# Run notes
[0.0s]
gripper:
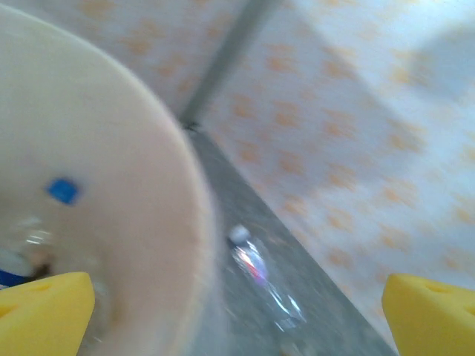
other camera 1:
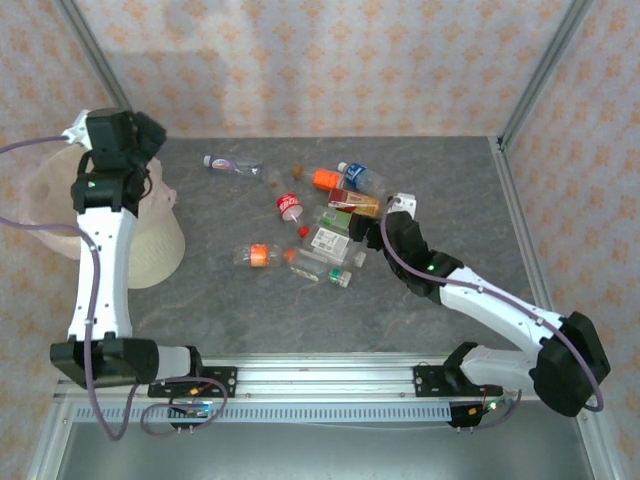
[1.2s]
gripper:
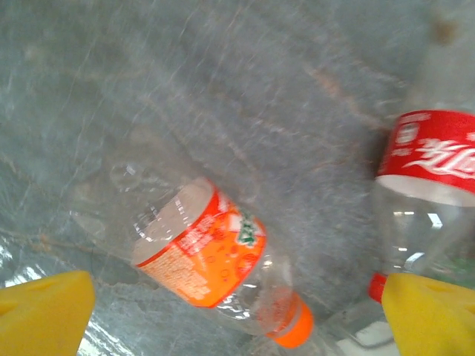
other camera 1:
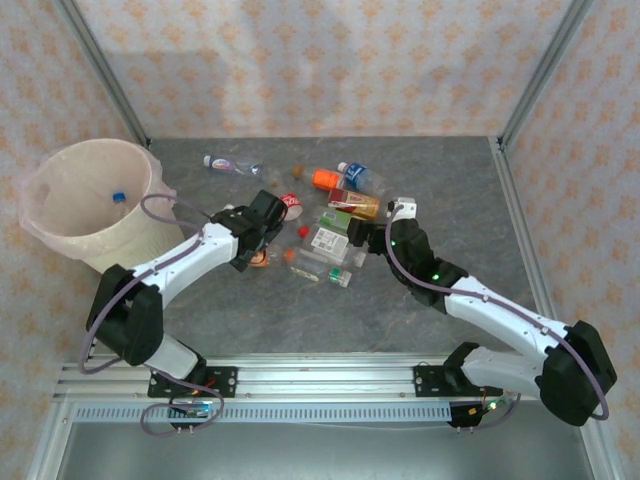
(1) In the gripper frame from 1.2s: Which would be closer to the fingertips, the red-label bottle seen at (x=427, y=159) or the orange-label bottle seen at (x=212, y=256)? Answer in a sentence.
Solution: My pick is the orange-label bottle.
